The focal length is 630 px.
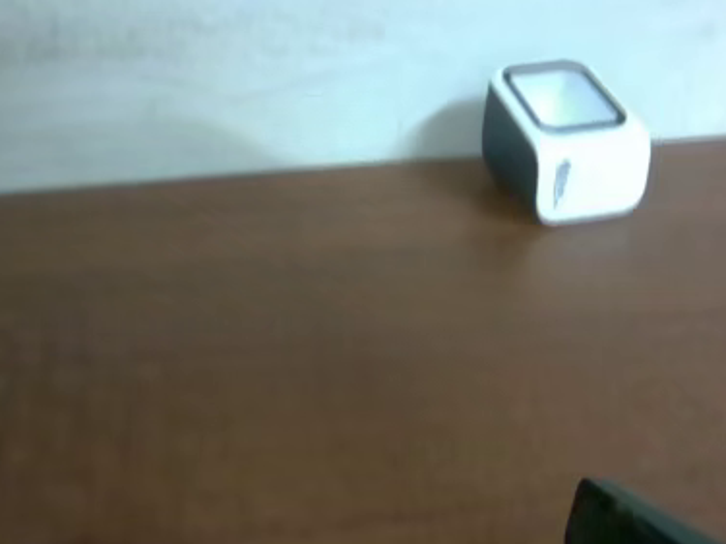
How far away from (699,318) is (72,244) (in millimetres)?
440

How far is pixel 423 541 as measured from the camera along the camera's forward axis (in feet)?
0.888

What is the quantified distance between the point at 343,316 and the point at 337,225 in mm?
122

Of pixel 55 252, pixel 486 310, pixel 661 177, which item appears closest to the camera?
pixel 486 310

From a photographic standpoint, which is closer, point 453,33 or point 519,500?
point 519,500

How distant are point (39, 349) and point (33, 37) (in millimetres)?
288

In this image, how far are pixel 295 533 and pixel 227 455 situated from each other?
0.056 metres

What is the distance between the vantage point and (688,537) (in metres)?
0.082

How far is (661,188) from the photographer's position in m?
0.569

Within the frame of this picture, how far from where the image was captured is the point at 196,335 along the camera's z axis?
1.260 feet

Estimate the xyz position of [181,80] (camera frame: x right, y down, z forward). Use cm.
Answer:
(-15.9, -16.8, 54.0)

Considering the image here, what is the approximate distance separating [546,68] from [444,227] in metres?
0.164

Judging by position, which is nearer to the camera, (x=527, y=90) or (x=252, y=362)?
(x=252, y=362)

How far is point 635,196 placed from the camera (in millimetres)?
520

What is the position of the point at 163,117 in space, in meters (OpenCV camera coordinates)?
(-0.180, -0.140, 0.553)

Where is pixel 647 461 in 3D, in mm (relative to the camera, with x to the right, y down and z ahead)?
(132, 90, 315)

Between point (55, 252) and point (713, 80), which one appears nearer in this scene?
point (55, 252)

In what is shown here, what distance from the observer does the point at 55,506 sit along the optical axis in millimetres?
272

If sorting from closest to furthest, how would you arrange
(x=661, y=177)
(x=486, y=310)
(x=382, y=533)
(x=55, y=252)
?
(x=382, y=533) < (x=486, y=310) < (x=55, y=252) < (x=661, y=177)

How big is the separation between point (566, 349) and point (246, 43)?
35.7cm

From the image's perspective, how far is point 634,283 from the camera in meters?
0.445

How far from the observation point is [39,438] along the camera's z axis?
306 mm

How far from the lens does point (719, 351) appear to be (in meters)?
0.388
